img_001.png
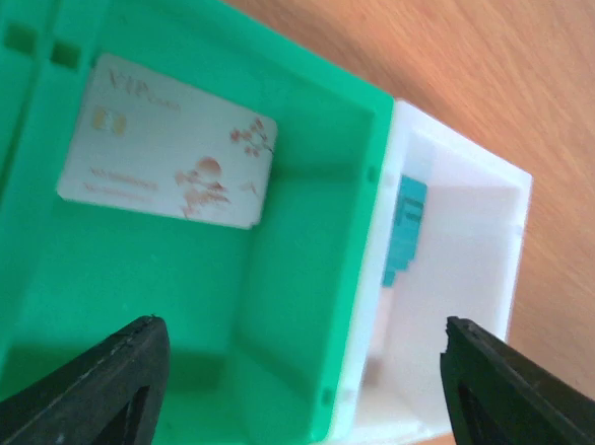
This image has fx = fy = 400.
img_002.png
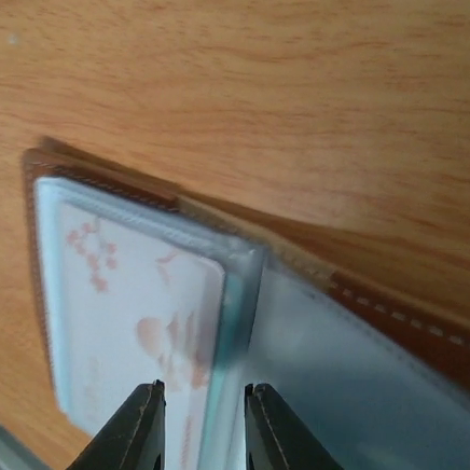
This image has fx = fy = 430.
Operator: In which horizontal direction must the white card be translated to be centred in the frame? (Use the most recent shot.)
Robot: Right
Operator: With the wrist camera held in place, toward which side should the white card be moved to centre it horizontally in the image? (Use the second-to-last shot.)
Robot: Right
